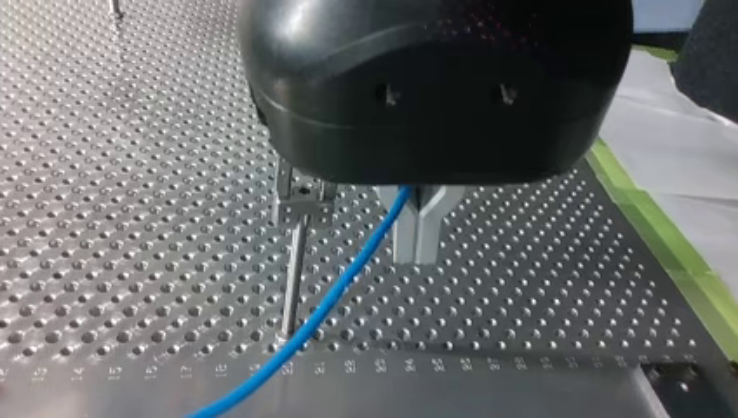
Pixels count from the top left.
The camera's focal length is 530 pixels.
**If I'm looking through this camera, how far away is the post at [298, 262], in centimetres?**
30 cm

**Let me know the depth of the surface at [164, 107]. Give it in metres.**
0.53 m

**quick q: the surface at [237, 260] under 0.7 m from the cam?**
yep

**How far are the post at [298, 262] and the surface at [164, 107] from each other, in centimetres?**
31 cm

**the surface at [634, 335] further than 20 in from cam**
nope

